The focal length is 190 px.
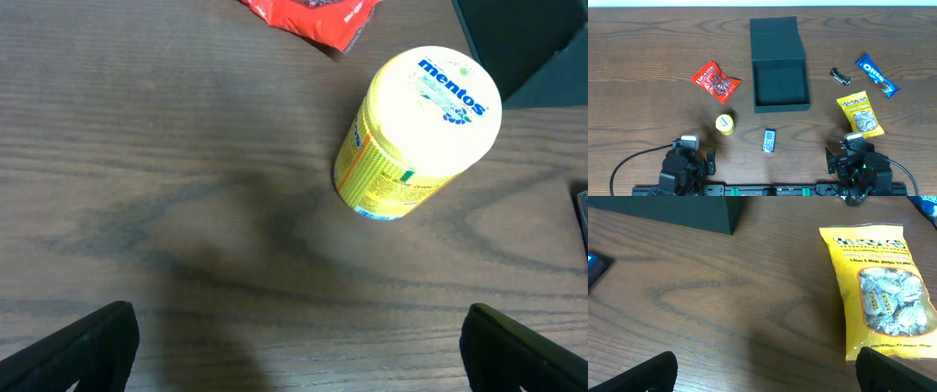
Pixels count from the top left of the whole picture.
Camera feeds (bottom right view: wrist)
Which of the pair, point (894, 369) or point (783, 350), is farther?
point (783, 350)

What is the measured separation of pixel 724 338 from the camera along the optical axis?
19.8 centimetres

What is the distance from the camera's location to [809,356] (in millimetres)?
197

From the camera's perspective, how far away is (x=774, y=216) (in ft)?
0.862

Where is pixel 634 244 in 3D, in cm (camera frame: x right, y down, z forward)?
(-15.8, -6.1, 23.3)

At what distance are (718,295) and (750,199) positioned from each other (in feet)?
0.503

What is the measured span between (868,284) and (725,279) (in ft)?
0.515

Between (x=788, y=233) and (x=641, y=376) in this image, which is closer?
(x=641, y=376)

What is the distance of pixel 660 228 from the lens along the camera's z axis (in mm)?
244

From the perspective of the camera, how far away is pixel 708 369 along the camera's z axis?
0.613 ft

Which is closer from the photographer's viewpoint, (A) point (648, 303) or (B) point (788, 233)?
(A) point (648, 303)

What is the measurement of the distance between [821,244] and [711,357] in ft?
0.632

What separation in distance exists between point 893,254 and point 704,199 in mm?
222

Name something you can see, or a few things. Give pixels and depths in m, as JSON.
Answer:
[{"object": "yellow candy bag", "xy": [882, 294], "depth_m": 0.196}]

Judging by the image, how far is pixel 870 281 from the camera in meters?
0.199

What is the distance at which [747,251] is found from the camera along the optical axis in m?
0.239

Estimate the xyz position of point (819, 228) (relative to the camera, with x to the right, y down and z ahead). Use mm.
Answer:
(78, -91, 260)

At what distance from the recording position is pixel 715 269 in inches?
8.93
